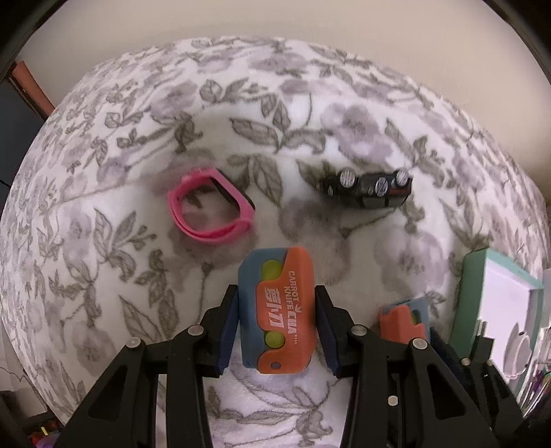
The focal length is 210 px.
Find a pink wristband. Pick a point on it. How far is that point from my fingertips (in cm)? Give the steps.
Where the fingertips would meet: pixel (274, 291), depth ≈ 13.1 cm
Pink wristband: pixel (198, 177), depth ≈ 14.6 cm
Ahead = object depth - fingertip depth = 14.6 - 13.1 = 1.5 cm
Right of the fingertips ≈ -5.6 cm
Down from the fingertips ≈ -7.8 cm
Distance = sqrt(ahead^2 + right^2 + down^2) = sqrt(1.5^2 + (-5.6)^2 + (-7.8)^2) = 9.7 cm
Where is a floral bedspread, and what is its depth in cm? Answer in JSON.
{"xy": [98, 268], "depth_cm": 14.1}
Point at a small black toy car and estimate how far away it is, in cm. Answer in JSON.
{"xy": [370, 190], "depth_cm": 12.7}
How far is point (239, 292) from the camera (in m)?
0.11
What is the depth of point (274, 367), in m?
0.10
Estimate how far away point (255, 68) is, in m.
0.20
